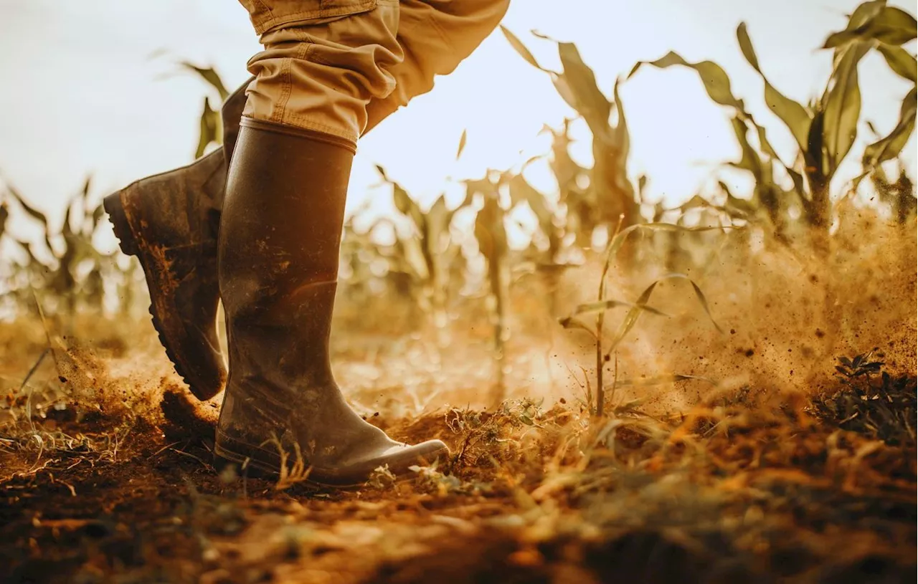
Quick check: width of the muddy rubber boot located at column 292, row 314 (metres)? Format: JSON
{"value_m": 0.113}

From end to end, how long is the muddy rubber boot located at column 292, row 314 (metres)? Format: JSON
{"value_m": 0.385}

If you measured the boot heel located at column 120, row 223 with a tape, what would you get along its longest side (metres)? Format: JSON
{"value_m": 0.078}

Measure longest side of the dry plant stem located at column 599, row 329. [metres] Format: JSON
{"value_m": 0.219}

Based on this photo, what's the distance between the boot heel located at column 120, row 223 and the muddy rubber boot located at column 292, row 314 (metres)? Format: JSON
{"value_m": 0.280}

